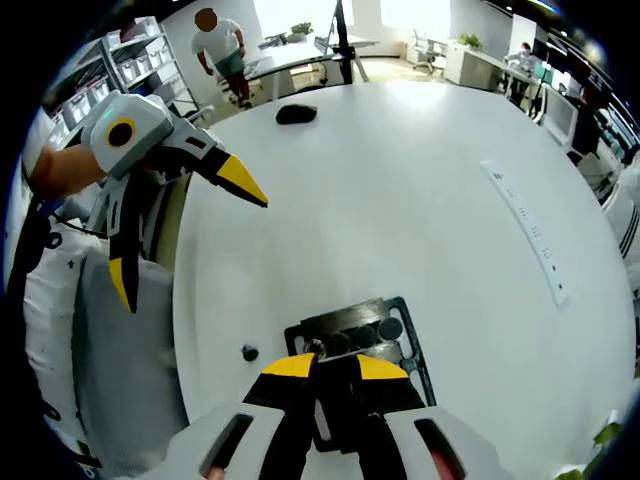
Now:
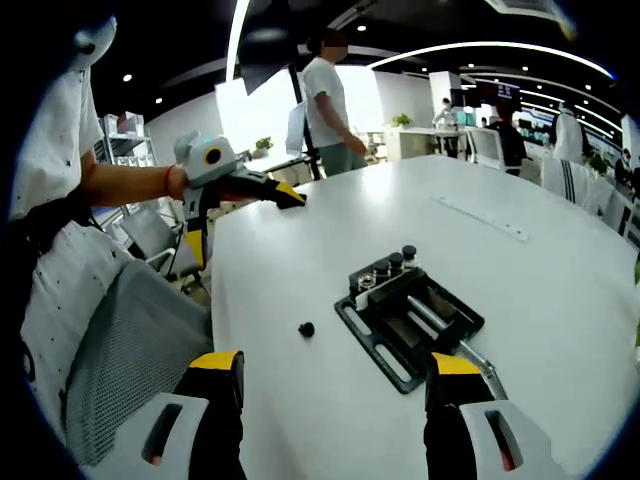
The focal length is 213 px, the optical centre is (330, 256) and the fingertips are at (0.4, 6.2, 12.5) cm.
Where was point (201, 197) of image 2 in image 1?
[126, 190]
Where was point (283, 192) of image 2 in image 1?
[229, 181]
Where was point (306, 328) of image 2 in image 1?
[250, 354]
